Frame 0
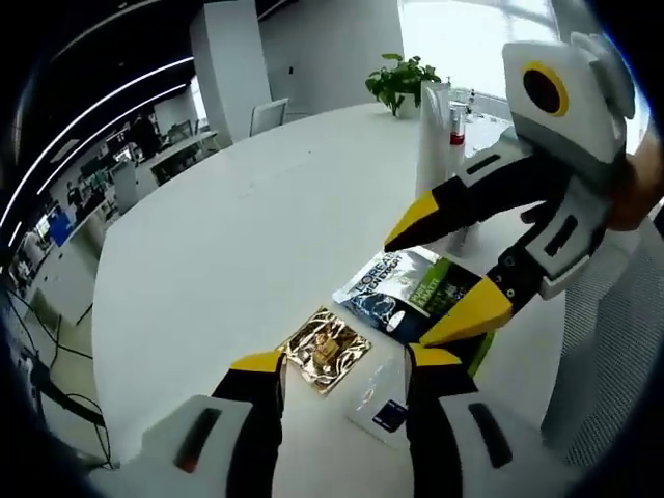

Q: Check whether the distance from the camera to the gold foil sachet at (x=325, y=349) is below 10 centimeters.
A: no
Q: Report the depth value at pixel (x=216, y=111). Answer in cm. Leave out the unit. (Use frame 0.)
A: 207.4
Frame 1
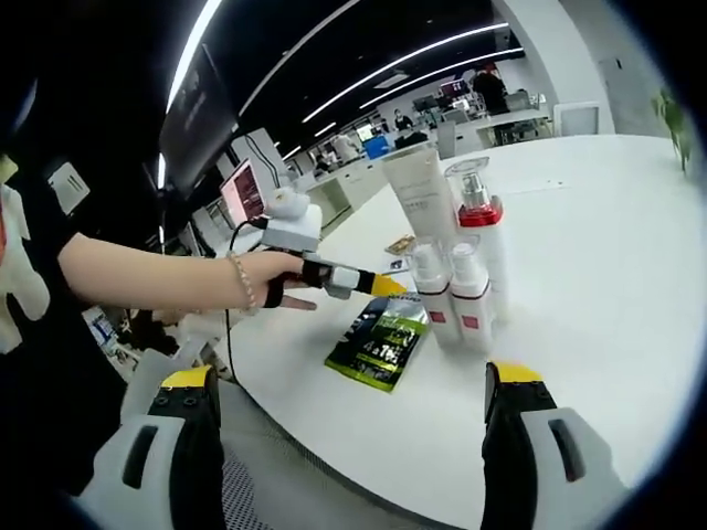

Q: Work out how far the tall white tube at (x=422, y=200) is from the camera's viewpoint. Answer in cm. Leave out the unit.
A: 19.7
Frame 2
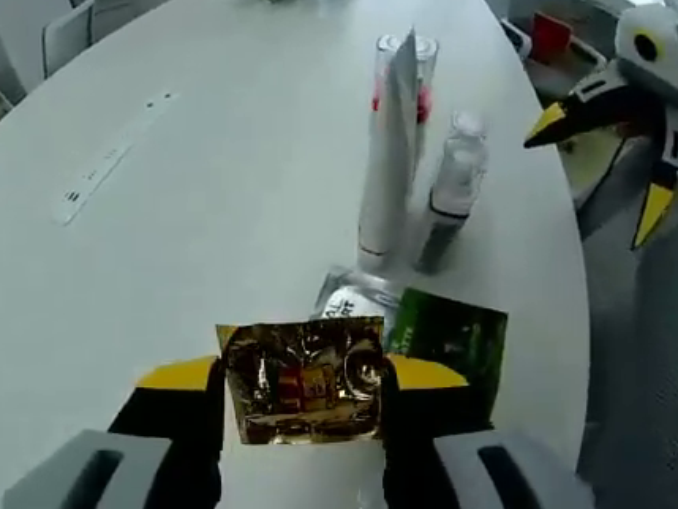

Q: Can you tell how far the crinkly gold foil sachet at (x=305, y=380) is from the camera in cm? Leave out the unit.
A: 11.7
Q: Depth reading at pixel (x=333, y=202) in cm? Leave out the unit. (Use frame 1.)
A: 392.7
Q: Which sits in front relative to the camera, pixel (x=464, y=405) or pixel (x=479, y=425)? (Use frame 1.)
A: pixel (x=479, y=425)
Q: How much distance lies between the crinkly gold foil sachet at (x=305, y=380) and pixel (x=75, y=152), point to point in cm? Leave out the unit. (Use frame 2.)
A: 51.0
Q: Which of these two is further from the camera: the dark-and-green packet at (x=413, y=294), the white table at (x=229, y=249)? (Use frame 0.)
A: white table
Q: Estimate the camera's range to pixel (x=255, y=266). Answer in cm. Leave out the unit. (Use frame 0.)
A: 27.1
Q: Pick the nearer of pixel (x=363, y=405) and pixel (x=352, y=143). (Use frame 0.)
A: pixel (x=363, y=405)
